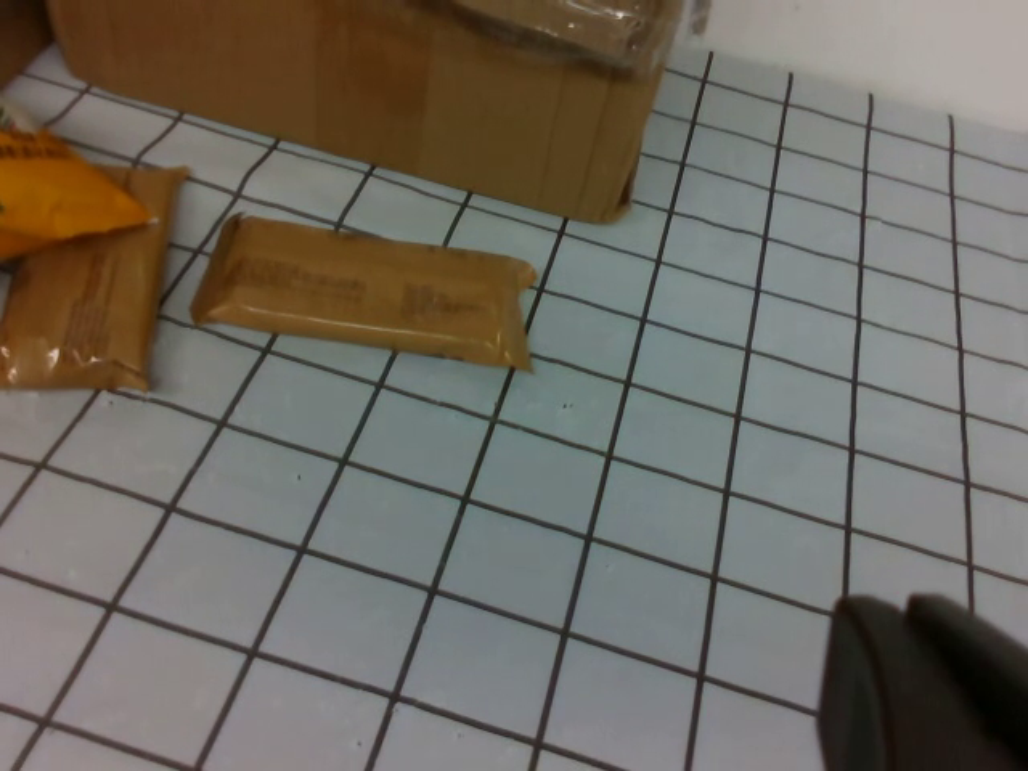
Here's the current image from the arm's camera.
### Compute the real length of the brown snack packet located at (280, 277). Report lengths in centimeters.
12.7

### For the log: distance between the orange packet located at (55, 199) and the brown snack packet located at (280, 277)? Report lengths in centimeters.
8.6

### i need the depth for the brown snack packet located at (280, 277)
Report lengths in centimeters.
39.4

